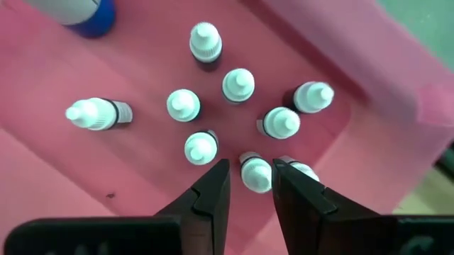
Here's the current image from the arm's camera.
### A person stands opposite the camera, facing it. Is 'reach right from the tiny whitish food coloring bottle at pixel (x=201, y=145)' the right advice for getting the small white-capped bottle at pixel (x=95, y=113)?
Yes.

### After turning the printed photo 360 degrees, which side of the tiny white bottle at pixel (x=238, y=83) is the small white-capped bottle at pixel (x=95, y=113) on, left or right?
Left.

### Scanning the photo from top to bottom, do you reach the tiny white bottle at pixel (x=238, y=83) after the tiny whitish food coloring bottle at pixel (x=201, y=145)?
No.

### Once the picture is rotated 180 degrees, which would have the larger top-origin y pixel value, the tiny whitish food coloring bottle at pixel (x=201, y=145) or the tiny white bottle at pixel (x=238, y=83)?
The tiny white bottle.

